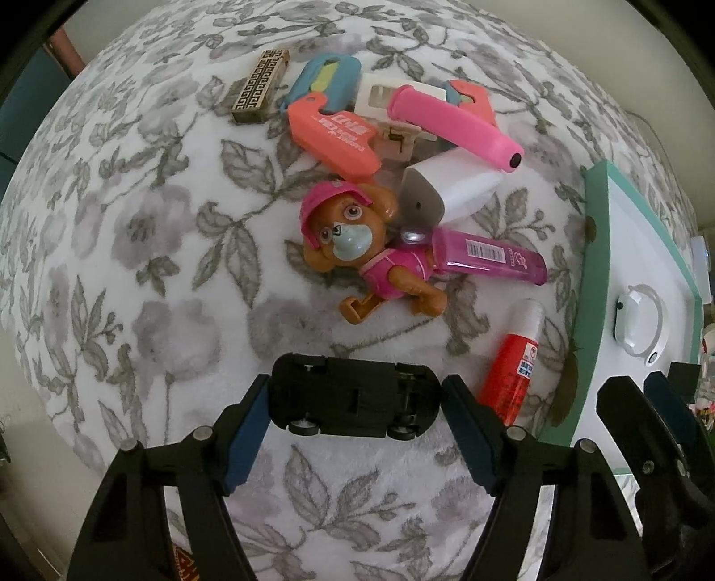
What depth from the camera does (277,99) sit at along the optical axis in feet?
0.470

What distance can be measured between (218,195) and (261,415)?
0.121m

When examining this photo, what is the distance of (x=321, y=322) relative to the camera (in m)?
0.133

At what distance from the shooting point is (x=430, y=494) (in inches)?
5.04

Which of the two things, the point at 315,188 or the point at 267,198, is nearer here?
the point at 315,188

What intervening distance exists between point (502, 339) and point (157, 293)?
0.649 ft

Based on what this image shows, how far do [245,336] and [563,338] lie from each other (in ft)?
0.624

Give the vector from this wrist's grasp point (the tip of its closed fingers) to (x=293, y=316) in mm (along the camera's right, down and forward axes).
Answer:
(-30, -30, 2)

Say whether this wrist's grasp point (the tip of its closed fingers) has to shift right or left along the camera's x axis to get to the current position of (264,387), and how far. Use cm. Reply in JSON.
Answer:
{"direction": "left", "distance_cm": 3.6}

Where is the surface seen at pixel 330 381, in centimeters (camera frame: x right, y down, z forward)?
(-1.0, 2.9, 10.4)

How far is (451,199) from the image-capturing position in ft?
0.330

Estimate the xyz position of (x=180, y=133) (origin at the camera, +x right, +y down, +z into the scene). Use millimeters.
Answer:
(-125, -124, 137)

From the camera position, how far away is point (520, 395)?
117 mm

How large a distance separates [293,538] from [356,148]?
0.222 metres

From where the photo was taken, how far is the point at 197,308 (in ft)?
0.424

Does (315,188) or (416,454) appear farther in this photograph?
(416,454)

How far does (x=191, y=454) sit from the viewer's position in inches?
2.40

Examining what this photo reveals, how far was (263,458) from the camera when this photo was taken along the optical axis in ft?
0.410

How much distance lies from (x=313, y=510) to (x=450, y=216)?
0.552ft

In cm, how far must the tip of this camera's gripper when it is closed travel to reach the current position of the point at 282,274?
6.3

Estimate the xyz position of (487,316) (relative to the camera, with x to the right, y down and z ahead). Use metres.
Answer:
(0.071, 0.005, 0.138)

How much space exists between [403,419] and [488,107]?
0.194m

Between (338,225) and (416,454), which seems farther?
(416,454)

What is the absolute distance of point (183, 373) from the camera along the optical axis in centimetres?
12.6

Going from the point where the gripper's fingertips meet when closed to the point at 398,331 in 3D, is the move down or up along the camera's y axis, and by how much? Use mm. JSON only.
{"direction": "up", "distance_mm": 23}
